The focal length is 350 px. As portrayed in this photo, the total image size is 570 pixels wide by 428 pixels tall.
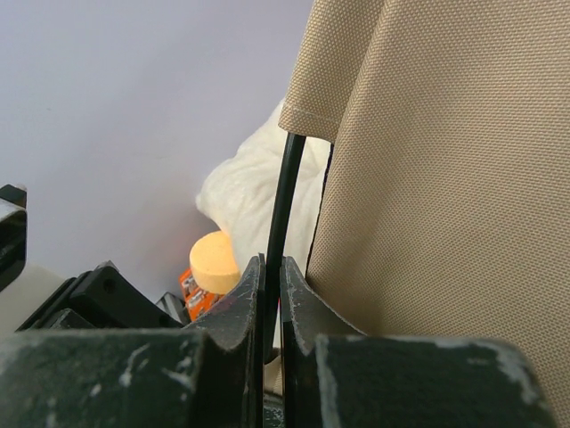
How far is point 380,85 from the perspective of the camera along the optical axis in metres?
0.109

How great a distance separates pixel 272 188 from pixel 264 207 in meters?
0.034

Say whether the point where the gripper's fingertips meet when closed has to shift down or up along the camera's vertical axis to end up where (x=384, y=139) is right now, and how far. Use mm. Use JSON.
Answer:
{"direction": "up", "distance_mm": 46}

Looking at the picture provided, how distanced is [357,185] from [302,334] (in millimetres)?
64

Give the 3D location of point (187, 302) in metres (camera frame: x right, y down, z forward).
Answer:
(-0.157, 0.138, 0.560)

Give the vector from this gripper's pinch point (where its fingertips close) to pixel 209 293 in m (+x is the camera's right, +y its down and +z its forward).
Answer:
(-0.113, 0.099, 0.392)

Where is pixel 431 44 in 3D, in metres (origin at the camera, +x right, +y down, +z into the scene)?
(0.044, -0.052, 0.103)

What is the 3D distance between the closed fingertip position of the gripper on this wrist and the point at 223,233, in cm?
40.8

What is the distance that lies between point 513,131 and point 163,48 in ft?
1.608

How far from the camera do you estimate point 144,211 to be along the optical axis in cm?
56.0

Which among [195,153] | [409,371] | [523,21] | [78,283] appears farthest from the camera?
[195,153]

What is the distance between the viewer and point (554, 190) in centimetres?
9.5

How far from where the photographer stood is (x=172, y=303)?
62.1cm

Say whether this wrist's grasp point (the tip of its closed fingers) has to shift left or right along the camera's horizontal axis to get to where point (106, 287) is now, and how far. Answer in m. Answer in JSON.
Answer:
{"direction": "left", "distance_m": 0.082}

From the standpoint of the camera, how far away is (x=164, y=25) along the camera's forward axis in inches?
18.38

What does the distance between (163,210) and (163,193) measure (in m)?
0.032

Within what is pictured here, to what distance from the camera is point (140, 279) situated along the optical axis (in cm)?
60.6

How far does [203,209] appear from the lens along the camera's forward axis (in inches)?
22.30

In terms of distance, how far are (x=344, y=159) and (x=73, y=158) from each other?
1.581 feet

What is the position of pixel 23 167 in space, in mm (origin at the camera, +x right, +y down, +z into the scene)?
(-344, -66, 455)

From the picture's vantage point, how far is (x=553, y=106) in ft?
0.307

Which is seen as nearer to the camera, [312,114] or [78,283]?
[312,114]

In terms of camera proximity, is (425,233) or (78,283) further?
(78,283)

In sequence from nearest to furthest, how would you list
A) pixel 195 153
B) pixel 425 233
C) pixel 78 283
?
pixel 425 233 < pixel 78 283 < pixel 195 153

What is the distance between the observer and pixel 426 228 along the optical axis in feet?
0.383

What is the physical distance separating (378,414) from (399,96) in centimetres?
10.2

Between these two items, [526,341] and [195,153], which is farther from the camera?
[195,153]
